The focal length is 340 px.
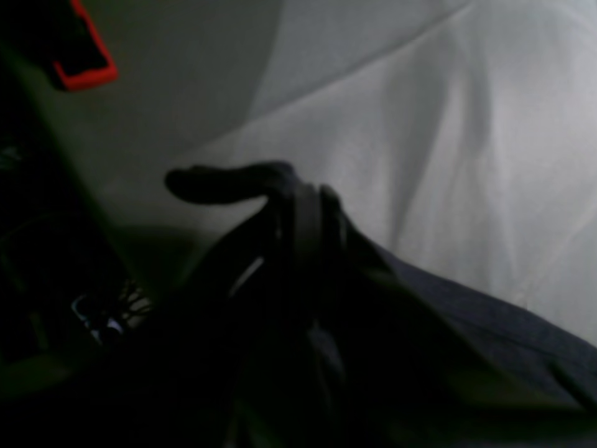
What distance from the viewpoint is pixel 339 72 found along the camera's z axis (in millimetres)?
260

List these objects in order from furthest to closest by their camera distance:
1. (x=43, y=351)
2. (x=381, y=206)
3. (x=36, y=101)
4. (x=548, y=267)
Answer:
(x=43, y=351)
(x=548, y=267)
(x=381, y=206)
(x=36, y=101)

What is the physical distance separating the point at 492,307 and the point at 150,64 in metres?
0.306

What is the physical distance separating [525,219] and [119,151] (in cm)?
34.1

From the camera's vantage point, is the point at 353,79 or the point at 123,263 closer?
the point at 123,263

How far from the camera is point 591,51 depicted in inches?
16.05

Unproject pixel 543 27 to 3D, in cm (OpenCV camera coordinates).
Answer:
(27.0, -21.8, 37.4)

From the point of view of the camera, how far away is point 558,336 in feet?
0.982

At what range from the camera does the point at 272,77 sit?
0.779ft

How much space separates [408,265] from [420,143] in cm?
10.3

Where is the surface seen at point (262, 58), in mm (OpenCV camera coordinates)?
(-25, -116, 237)

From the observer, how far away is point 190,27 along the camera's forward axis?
220mm

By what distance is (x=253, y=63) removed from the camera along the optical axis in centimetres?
23.3

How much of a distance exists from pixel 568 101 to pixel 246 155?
0.373 metres

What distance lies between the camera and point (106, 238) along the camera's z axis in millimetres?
186

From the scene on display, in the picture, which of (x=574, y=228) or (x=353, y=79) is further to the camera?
(x=574, y=228)

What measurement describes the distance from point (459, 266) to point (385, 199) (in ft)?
0.285

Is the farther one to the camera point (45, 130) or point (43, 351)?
point (43, 351)

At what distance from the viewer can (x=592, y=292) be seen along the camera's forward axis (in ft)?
1.115

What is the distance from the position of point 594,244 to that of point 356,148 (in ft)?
0.964

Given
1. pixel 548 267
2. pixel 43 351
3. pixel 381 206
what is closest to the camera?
pixel 381 206

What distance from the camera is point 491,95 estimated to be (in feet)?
1.061

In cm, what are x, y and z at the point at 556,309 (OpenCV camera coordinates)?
(24.1, 8.0, 31.5)
